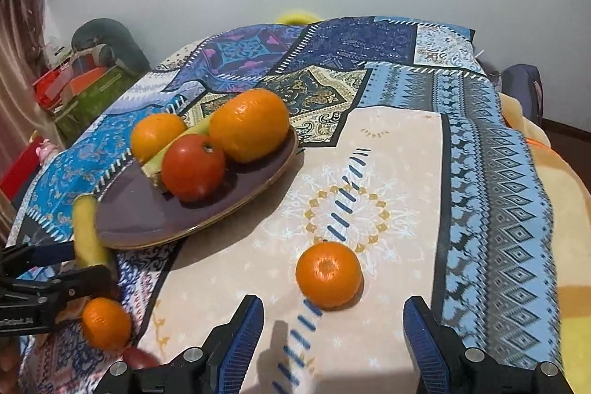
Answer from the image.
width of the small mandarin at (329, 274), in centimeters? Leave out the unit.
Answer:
3.3
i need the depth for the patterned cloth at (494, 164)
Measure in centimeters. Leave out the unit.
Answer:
18.5
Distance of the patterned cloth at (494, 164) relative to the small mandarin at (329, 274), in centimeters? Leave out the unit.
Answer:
16.0
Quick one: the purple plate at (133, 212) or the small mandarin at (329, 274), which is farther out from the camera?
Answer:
purple plate
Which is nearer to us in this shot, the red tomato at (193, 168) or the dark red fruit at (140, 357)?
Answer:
dark red fruit
